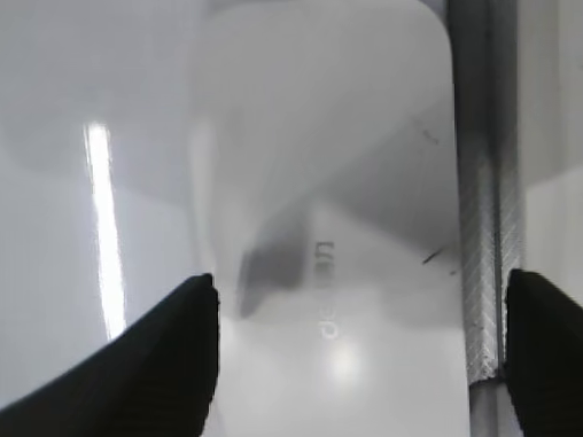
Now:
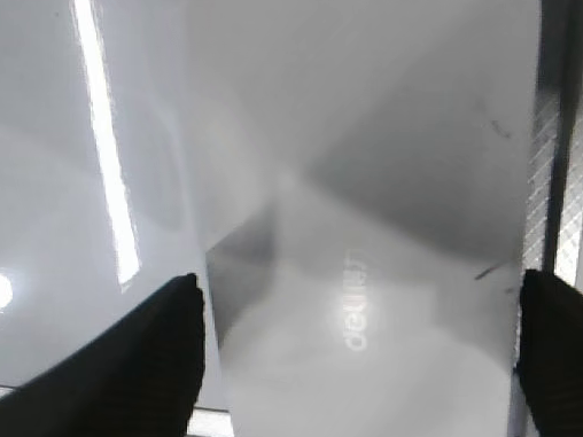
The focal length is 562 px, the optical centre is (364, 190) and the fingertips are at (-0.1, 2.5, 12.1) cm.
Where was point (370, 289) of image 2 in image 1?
[337, 280]
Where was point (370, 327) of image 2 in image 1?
[340, 319]
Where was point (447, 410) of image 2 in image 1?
[412, 396]
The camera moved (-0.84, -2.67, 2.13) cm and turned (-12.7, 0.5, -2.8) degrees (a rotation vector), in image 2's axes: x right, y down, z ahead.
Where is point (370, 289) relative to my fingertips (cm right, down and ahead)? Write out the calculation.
Same point in image 1: (337, 280)
Lens distortion: small
Without the rotation = (337, 280) rotated by (12.7, -0.5, 2.8) degrees = (331, 153)
Parallax in y = 153 - 289 = -136 px
Pixels from centre = 153 - 190 = -37 px
Depth = (focal length × move down - pixels from centre × move ahead) / parallax = (562 × (-2.67) - (-37) × 2.13) / (-136) = (-1500.54 - (-78.81)) / (-136) = -1421.73 / (-136) = 10.5 cm
Right of the camera = (x - centre x) × depth / focal length = (370 - 364) × 10.5 / 562 = 0.1 cm
Down from the camera = (y - centre y) × depth / focal length = (289 - 190) × 10.5 / 562 = 1.8 cm
From the fingertips = (right, down, depth) - fingertips = (0.1, 1.8, 10.5) - (-0.1, 2.5, 12.1) = (0.2, -0.7, -1.6) cm
Between the fingers? maybe
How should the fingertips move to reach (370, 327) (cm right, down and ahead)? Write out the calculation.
Same point in image 1: (340, 319)
Lens distortion: small
Without the rotation = (340, 319) rotated by (12.7, -0.5, 2.8) degrees = (333, 191)
Parallax in y = 191 - 327 = -136 px
Pixels from centre = 191 - 190 = 1 px
Depth = (focal length × move down - pixels from centre × move ahead) / parallax = (562 × (-2.67) - 1 × 2.13) / (-136) = (-1500.54 - 2.13) / (-136) = -1502.67 / (-136) = 11.0 cm
Right of the camera = (x - centre x) × depth / focal length = (370 - 364) × 11.0 / 562 = 0.1 cm
Down from the camera = (y - centre y) × depth / focal length = (327 - 190) × 11.0 / 562 = 2.7 cm
From the fingertips = (right, down, depth) - fingertips = (0.1, 2.7, 11.0) - (-0.1, 2.5, 12.1) = (0.2, 0.2, -1.1) cm
Between the fingers? yes
